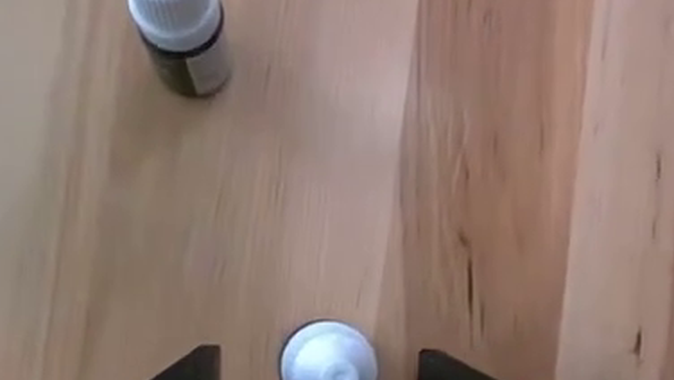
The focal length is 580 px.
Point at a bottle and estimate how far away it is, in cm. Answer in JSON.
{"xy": [174, 0], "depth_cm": 10.6}
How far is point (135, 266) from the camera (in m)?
0.138
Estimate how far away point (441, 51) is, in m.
0.143
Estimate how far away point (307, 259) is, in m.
0.139
